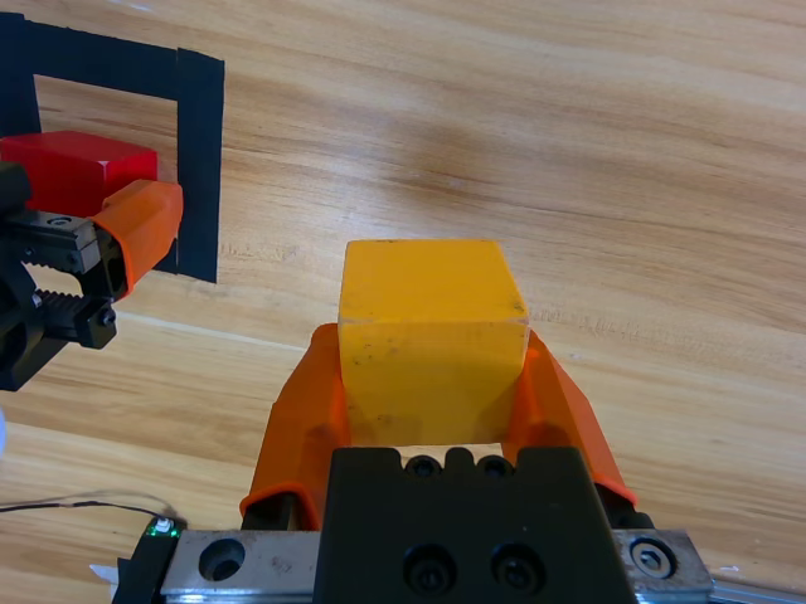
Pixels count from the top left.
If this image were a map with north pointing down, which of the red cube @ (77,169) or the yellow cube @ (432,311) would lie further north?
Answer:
the yellow cube
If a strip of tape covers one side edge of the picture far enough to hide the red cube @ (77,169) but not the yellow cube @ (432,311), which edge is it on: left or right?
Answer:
left
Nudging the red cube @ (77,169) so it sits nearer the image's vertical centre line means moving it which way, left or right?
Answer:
right
